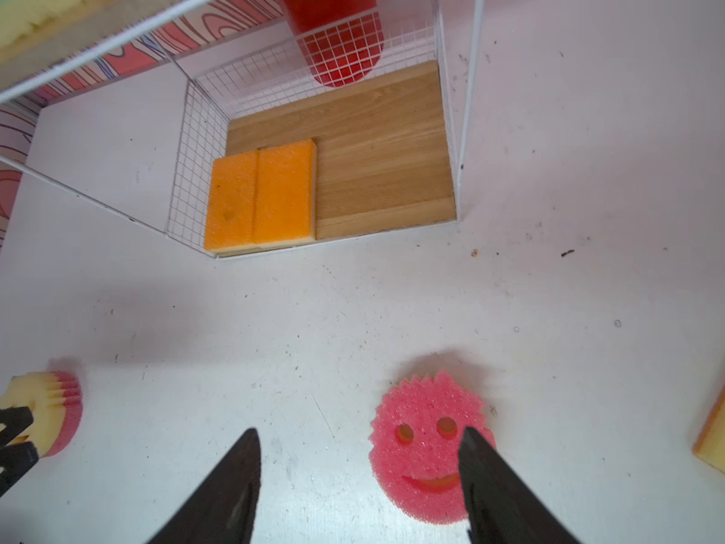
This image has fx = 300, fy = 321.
For pointing straight at the orange-backed sponge at pixel [234, 171], is the needed shift up or down in the camera frame?
up

Q: lateral offset of the orange-backed sponge at pixel [234, 171] from the end effector's fingertips. (Unit: cm) Round it.
14 left

Along the line the hand is pointing, how far ahead of the fingertips does the orange-backed sponge at pixel [234, 171] lie, in cm? Round it. Leave out the unit.
33

